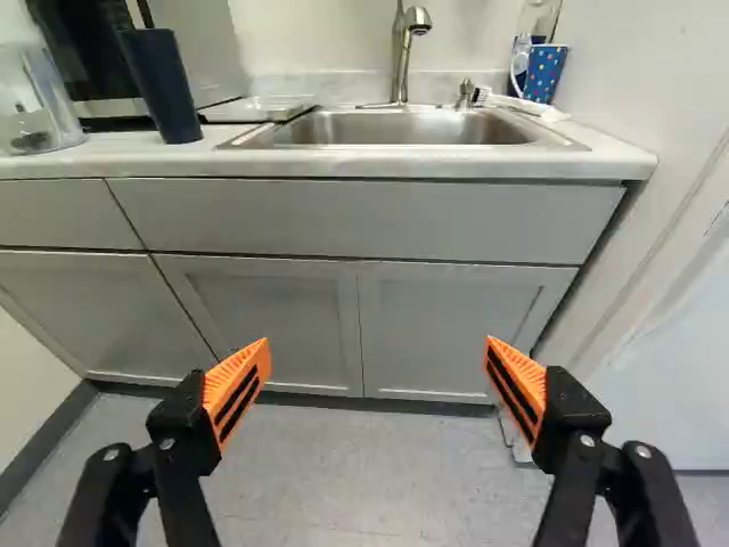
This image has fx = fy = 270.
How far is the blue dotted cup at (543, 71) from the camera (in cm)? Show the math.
True span ~ 8.2 cm
Endpoints: (528, 67), (560, 76)
Span in the image = sqrt((560 - 528)**2 + (76 - 67)**2) = 33 px
Distance from the camera = focal length * true span / span in the image = 270 * 8.2 / 33 = 67.1 cm
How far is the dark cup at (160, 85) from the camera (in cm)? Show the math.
True span ~ 7.8 cm
Endpoints: (140, 91), (186, 78)
Span in the image = sqrt((186 - 140)**2 + (91 - 78)**2) = 48 px
Distance from the camera = focal length * true span / span in the image = 270 * 7.8 / 48 = 43.9 cm
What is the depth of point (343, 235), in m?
0.524
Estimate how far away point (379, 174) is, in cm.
44.5
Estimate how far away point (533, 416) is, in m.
0.123
